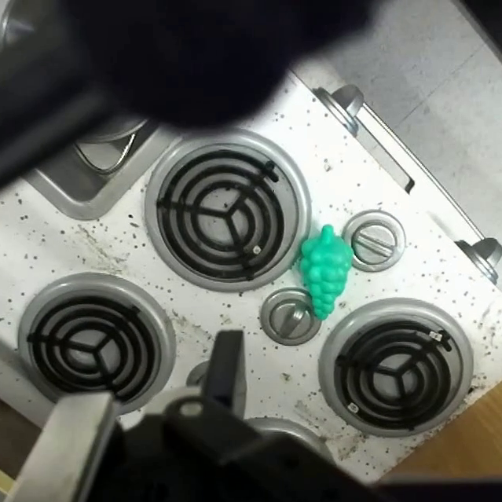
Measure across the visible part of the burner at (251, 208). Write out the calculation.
Actual span ≈ 13.1 cm
Opposite edges: (148, 226), (307, 199)
Span in the image = √((307 - 148)² + (226 - 199)²) = 161 px
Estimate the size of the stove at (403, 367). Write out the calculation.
Actual span ≈ 13.2 cm
Opposite edges: (319, 367), (471, 367)
Span in the image = 471 - 319 = 152 px
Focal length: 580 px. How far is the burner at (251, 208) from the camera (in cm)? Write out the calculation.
Depth = focal length × actual span / span in the image = 580 × 13.1 / 161 = 47.2 cm
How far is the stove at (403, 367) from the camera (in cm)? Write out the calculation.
Depth = focal length × actual span / span in the image = 580 × 13.2 / 152 = 50.4 cm
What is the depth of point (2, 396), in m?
0.521
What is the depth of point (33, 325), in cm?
49.2
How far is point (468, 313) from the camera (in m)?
0.494
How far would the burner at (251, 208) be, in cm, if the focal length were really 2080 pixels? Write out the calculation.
Depth = focal length × actual span / span in the image = 2080 × 13.1 / 161 = 169.2 cm
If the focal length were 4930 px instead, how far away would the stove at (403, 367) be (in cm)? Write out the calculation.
Depth = focal length × actual span / span in the image = 4930 × 13.2 / 152 = 428.1 cm
